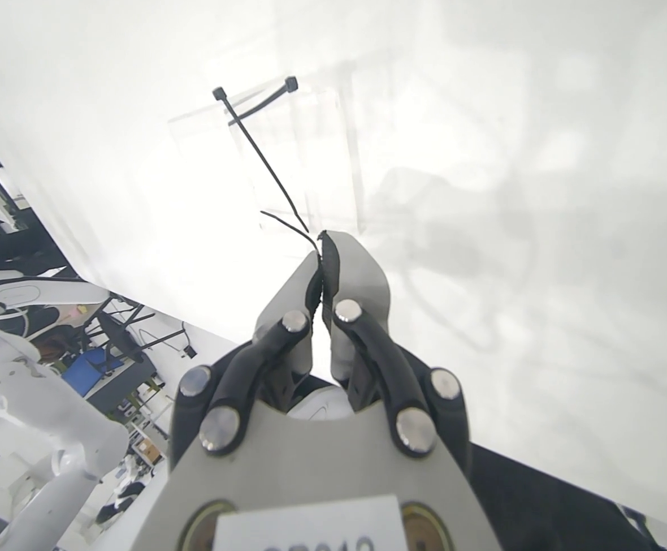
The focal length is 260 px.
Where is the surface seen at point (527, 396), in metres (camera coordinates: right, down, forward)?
(0.123, 0.075, 0.165)

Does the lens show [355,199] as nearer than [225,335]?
Yes

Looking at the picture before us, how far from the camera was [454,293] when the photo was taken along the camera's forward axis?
0.15 m

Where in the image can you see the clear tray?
(351, 137)

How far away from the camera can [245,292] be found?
0.941 feet

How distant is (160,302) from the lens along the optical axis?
451mm

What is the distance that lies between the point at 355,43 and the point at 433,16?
0.116 feet

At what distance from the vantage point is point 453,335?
170 mm

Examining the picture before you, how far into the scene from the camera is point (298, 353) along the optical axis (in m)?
0.09

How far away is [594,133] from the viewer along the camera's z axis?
3.42 inches

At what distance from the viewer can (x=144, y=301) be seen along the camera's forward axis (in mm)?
489

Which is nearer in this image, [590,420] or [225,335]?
[590,420]

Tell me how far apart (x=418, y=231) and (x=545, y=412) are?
0.14m

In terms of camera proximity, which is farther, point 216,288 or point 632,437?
point 216,288

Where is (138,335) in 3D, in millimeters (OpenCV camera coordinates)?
(-1790, 529, 2443)

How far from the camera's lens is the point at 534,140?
0.10m

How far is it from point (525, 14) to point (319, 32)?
87 millimetres

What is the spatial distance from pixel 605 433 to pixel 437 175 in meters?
0.18

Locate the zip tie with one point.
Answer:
(260, 155)
